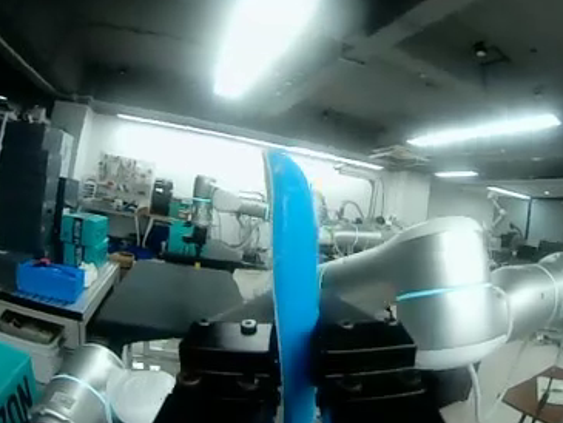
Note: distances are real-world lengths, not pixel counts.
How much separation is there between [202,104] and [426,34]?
270.5cm

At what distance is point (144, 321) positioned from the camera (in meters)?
1.135

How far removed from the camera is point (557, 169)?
388.3 centimetres

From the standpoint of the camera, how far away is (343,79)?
2755mm

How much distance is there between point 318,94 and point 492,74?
1.755 metres

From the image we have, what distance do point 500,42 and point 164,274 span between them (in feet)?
9.028

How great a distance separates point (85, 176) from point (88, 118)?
0.750 m

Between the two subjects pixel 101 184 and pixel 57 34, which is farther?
pixel 101 184

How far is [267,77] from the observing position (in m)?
2.855

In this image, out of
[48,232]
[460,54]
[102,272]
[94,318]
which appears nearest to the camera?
[94,318]

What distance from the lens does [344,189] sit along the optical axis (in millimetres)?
4542

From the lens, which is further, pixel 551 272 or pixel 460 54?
pixel 460 54

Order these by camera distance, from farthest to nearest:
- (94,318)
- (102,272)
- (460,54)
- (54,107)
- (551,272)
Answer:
(54,107) > (460,54) > (102,272) > (94,318) > (551,272)

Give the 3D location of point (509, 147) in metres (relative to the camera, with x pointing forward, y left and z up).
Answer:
(3.519, -3.053, 0.746)

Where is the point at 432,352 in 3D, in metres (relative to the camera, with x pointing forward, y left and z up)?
(0.300, -0.157, -0.158)

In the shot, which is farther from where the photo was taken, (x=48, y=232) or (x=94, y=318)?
(x=48, y=232)

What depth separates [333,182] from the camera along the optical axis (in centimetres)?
450.6

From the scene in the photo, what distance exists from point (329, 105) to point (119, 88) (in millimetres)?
2532

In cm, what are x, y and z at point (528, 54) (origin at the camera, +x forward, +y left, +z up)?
(172.7, -188.6, 111.1)

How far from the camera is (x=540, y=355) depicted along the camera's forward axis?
6.944ft

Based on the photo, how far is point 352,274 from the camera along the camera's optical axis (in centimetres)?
39.5

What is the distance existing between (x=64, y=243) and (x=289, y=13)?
1.720m

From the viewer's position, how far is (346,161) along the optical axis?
445.0 centimetres
